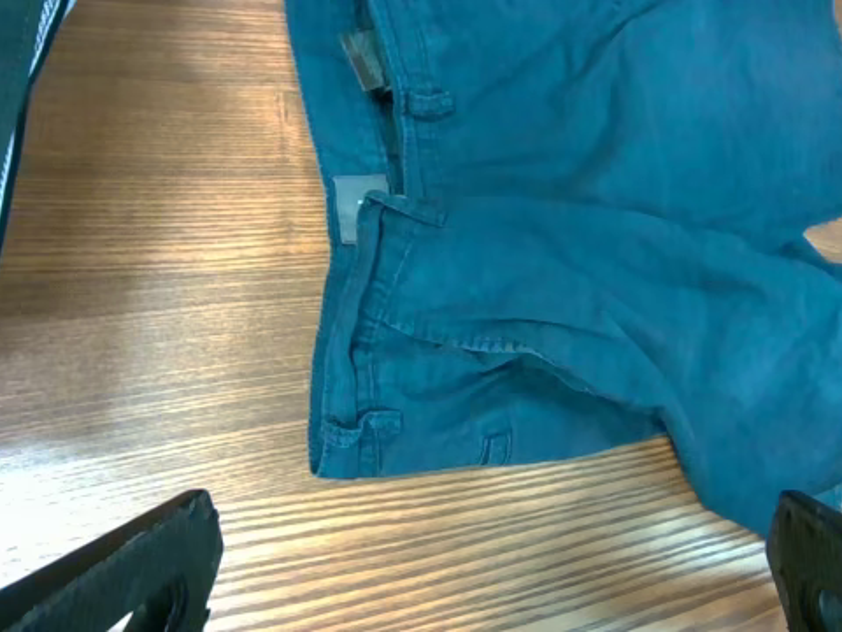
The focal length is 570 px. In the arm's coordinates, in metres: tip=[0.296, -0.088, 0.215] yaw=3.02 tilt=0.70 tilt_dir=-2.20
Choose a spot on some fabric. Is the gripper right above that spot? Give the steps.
Fabric: at (586, 301)
Going straight down, the gripper lands at: (347, 444)
Gap right in the image ≈ 0.131 m
Gap up in the image ≈ 0.075 m
Image right, in the arm's axes = (cos(yaw), sin(yaw)) = (cos(3.02), sin(3.02)) = (-0.993, 0.121)
Image up, in the arm's axes = (-sin(yaw), cos(yaw)) = (-0.121, -0.993)
Move = gap right * image right + gap up * image up = 0.131 * (-0.993, 0.121) + 0.075 * (-0.121, -0.993) = (-0.139, -0.059) m
New position = tip + move = (0.296, -0.088) + (-0.139, -0.059) = (0.157, -0.147) m
Length of the move = sqrt((-0.139)^2 + (-0.059)^2) = 0.151 m
Lined up (within 0.02 m)? 0.151 >= 0.02, so no
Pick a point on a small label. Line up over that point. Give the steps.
Small label: at (351, 185)
Going straight down, the gripper lands at: (347, 444)
Gap right in the image ≈ 0.002 m
Gap up in the image ≈ 0.138 m
Image right, in the arm's axes = (cos(yaw), sin(yaw)) = (cos(3.02), sin(3.02)) = (-0.993, 0.121)
Image up, in the arm's axes = (-sin(yaw), cos(yaw)) = (-0.121, -0.993)
Move = gap right * image right + gap up * image up = 0.002 * (-0.993, 0.121) + 0.138 * (-0.121, -0.993) = (-0.019, -0.137) m
New position = tip + move = (0.296, -0.088) + (-0.019, -0.137) = (0.277, -0.225) m
Length of the move = sqrt((-0.019)^2 + (-0.137)^2) = 0.138 m
Lined up already (within 0.02 m)? 0.138 >= 0.02, so no
